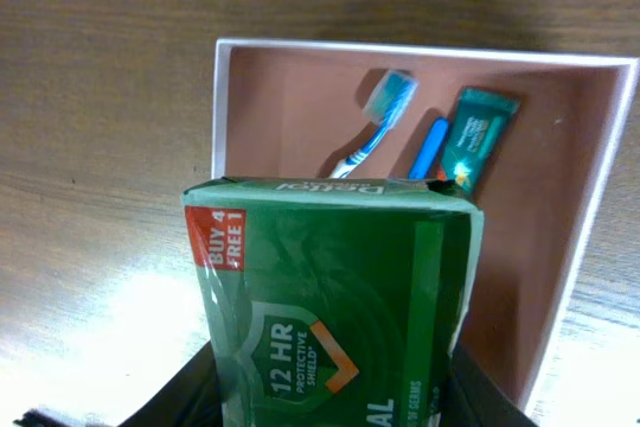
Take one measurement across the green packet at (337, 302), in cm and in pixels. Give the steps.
Physical size ≈ 4.8 cm
Edges: (204, 302), (467, 302)
Size in pixels = 467 − 204 = 263 px
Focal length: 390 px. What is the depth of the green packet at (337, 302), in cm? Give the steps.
Distance from the camera = focal length × physical size ÷ size in pixels = 390 × 4.8 ÷ 263 = 7.1 cm
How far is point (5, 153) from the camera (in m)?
0.434
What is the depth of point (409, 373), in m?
0.068
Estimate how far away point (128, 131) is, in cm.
36.3
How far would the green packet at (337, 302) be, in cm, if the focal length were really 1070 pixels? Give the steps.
Distance from the camera = focal length × physical size ÷ size in pixels = 1070 × 4.8 ÷ 263 = 19.5 cm
